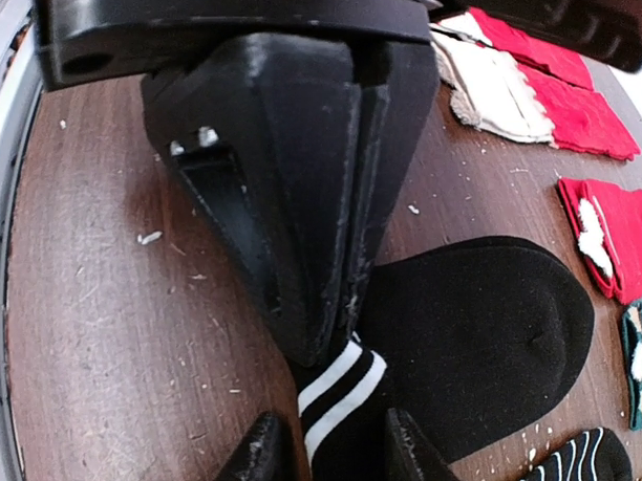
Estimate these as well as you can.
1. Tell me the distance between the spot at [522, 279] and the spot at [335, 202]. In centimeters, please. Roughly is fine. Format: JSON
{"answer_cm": 11}
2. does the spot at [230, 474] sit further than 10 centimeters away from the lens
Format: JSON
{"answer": false}
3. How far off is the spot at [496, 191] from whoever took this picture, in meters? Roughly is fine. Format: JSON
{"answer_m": 0.17}
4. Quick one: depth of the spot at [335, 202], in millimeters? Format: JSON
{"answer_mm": 64}
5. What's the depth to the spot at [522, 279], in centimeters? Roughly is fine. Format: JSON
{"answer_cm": 14}
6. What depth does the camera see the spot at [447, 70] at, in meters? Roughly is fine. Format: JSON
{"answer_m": 0.18}
